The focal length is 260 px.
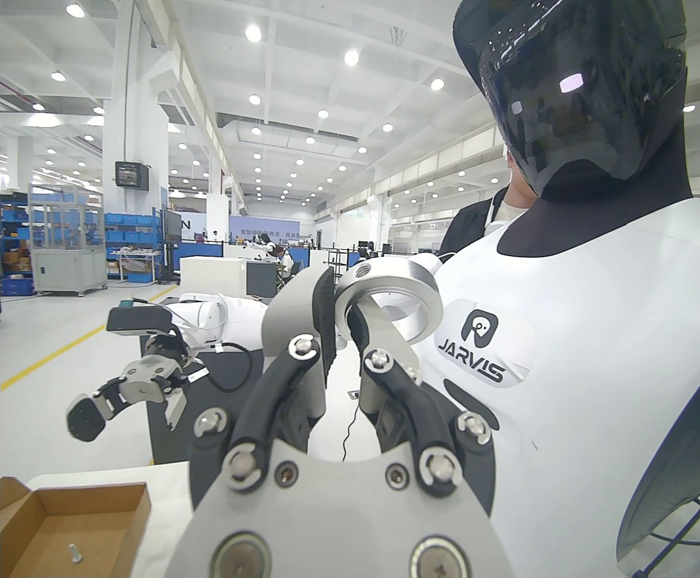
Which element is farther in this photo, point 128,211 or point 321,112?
point 321,112

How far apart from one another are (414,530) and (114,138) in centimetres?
667.6

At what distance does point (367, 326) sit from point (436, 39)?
5.55m

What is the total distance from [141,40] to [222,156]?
3131 mm

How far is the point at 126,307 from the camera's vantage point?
31.8 centimetres

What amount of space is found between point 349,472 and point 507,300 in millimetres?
211

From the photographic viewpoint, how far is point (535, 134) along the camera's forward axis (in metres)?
0.24

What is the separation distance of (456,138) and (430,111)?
4.081ft

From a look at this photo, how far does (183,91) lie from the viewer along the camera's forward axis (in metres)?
4.70

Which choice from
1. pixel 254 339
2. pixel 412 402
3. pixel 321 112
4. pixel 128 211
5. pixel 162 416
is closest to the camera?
pixel 412 402

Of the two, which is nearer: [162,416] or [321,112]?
[162,416]

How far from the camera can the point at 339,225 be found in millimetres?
7493

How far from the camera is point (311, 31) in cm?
389.9

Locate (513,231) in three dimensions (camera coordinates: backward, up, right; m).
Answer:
(-0.271, 0.065, 0.183)

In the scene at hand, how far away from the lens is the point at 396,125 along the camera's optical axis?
632.0cm

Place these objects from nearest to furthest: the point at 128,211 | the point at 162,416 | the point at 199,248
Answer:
the point at 162,416 → the point at 128,211 → the point at 199,248

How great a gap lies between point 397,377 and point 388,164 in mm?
8747

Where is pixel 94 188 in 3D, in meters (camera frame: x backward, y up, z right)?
(-5.373, 2.274, -5.411)

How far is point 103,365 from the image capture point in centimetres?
233.3

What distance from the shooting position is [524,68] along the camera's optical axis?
8.34 inches

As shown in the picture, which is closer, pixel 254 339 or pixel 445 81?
pixel 254 339

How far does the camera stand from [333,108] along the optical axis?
5772 mm

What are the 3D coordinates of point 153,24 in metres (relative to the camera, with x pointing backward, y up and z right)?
(-3.374, 3.882, -2.726)
